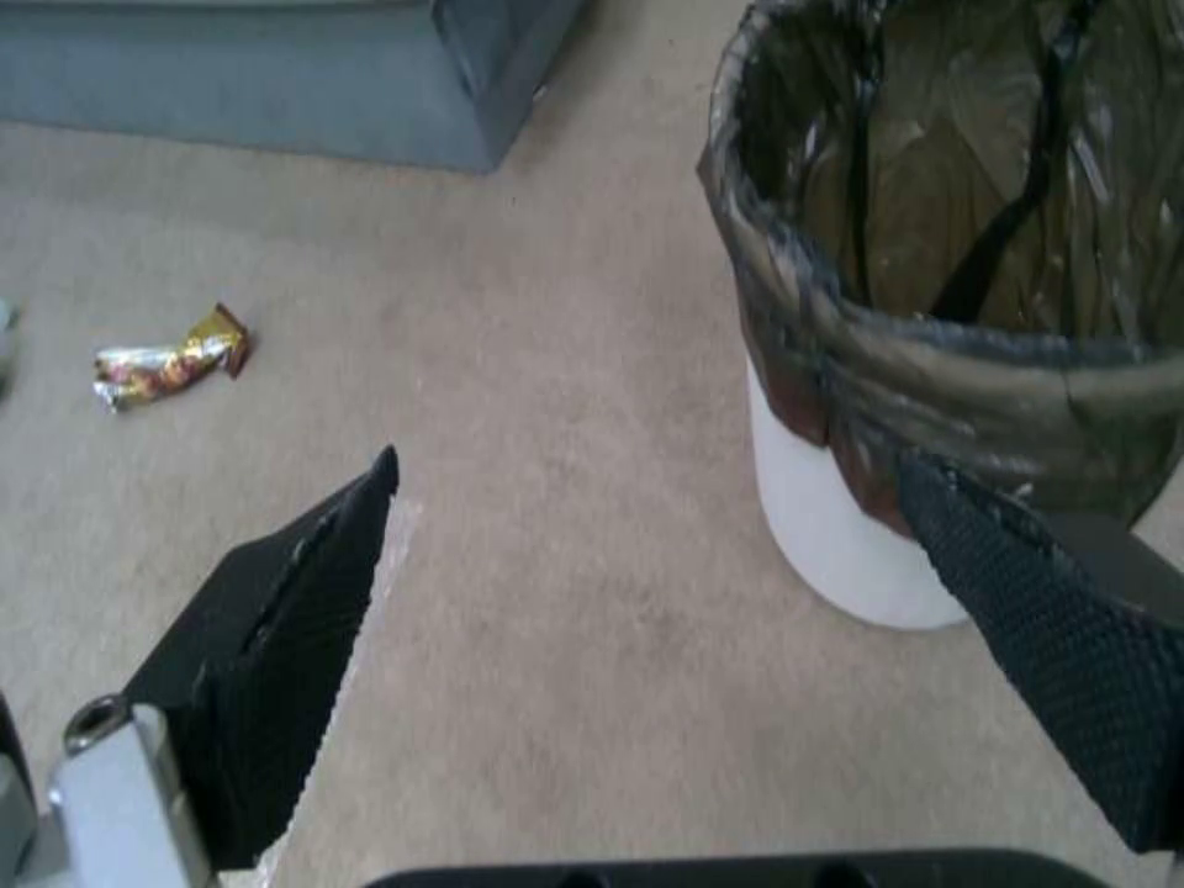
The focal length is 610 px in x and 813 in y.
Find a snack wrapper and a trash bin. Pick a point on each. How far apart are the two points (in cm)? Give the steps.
Snack wrapper: at (170, 360), depth ≈ 72.3 cm
Trash bin: at (839, 543), depth ≈ 38.4 cm
Offset across the image ≈ 67.6 cm
Depth offset = 72.3 − 38.4 = 33.9 cm
Straight-line distance = √(offset across the image² + depth offset²) = √(67.6² + 33.9²) = 75.6 cm
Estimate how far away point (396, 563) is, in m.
0.560
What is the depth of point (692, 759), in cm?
43.0
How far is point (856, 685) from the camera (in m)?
0.425
